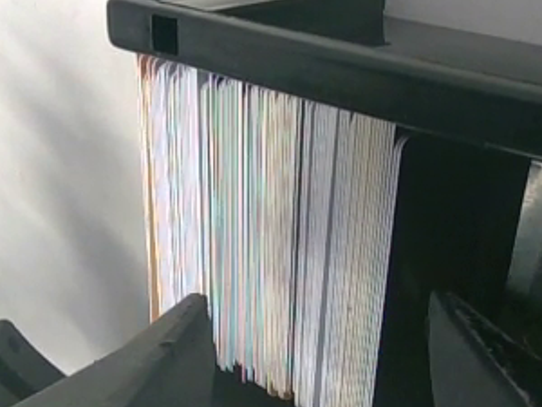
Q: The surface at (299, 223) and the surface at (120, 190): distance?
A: approx 16.3 centimeters
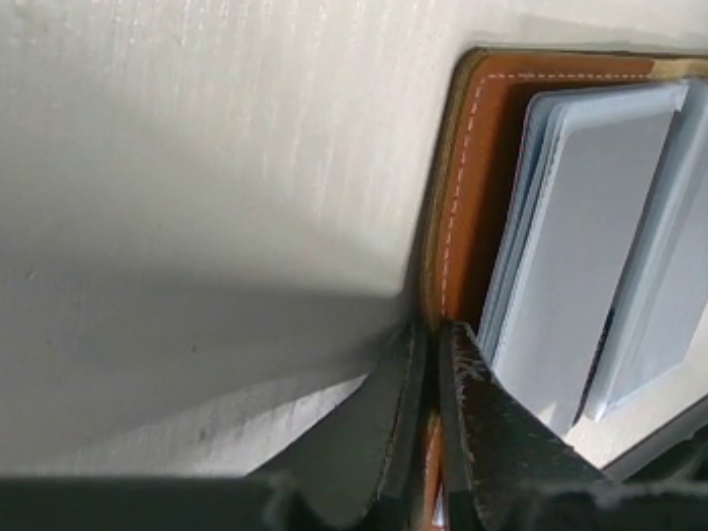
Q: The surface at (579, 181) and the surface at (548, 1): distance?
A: approx 3.4 centimeters
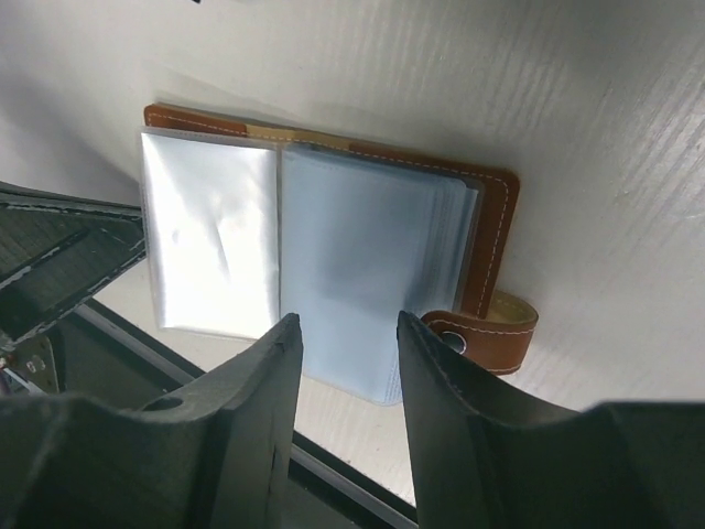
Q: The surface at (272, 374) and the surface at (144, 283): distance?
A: approx 19.2 centimeters
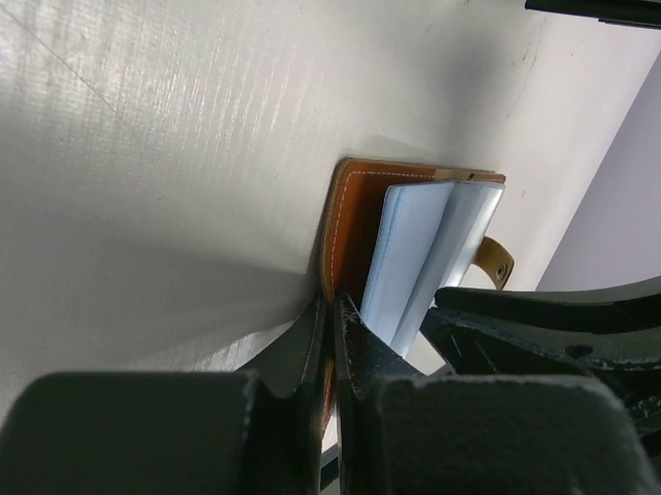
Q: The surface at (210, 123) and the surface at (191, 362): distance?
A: approx 6.8 centimeters
